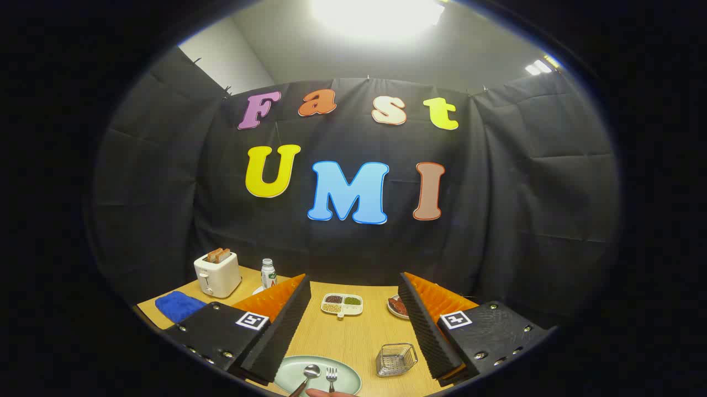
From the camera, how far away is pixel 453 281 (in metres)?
0.719

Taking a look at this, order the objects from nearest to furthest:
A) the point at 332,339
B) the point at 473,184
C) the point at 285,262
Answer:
the point at 332,339, the point at 473,184, the point at 285,262

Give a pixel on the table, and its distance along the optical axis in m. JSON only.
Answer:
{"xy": [354, 336], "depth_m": 0.413}

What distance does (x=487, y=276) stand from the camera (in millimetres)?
623

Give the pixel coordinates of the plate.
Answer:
(346, 384)

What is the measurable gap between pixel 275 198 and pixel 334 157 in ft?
1.084

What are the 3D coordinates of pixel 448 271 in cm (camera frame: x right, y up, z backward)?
(43.3, -36.1, -73.5)

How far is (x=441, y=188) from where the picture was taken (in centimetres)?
72.7

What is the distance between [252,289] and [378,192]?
72.3 cm

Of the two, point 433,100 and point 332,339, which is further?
point 433,100

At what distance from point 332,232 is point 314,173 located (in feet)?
0.971

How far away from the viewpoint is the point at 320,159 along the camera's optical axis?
0.731 m

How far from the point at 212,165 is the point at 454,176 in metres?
1.240

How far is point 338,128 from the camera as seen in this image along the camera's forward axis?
0.717m

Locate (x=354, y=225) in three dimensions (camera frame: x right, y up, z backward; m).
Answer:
(-0.013, -0.096, -0.749)

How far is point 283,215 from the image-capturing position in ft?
2.478

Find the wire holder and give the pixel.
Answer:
[395, 360]

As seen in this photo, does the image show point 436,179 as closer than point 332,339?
No

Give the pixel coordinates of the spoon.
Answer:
(309, 375)

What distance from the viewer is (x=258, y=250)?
774 mm

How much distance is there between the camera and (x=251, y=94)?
0.701 m
